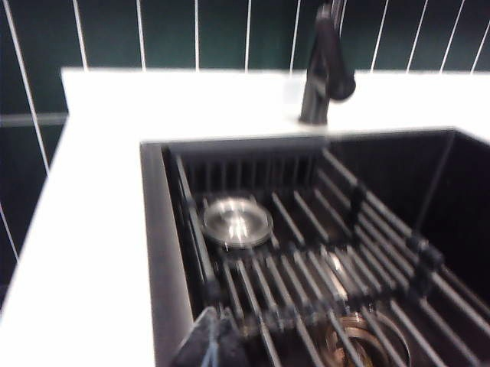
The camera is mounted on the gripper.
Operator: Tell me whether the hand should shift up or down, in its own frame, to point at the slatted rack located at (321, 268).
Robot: down
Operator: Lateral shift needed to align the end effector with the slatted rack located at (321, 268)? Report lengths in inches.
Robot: 3.1 to the right
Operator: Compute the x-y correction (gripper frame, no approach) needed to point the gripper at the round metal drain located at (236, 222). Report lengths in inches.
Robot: 0.4 to the left, then 5.7 down
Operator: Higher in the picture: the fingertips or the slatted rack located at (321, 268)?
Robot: the slatted rack located at (321, 268)
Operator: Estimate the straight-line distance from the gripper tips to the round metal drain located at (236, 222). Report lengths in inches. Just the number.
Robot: 11.5
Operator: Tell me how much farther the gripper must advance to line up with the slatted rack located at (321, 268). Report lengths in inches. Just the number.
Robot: 8.1
